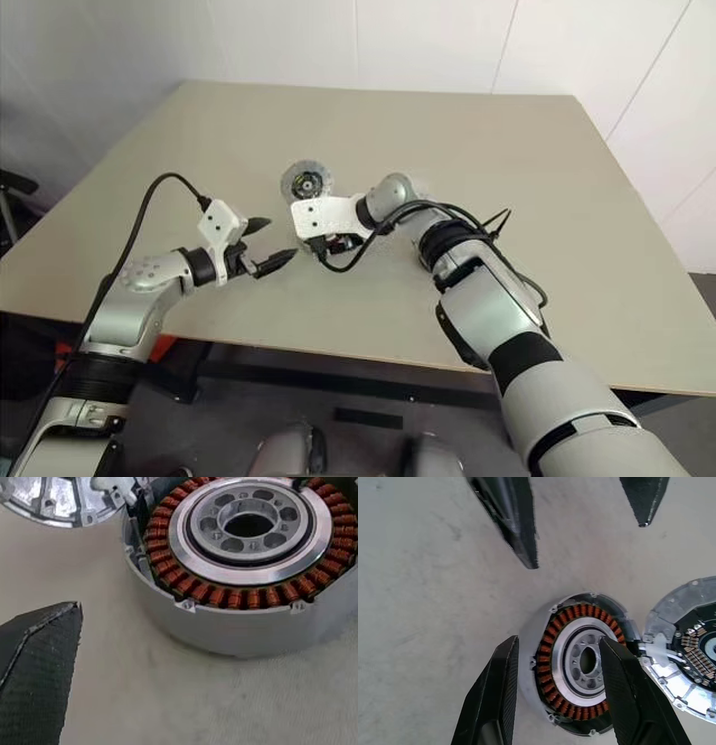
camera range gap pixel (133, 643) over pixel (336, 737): 29 millimetres
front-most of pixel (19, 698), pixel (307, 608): Pixel (19, 698)
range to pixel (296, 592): 127 millimetres
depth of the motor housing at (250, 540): 137 millimetres
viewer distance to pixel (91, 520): 132 millimetres
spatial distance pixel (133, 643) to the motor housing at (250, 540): 47 millimetres
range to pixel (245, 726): 124 millimetres
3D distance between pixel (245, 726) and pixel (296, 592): 37 millimetres
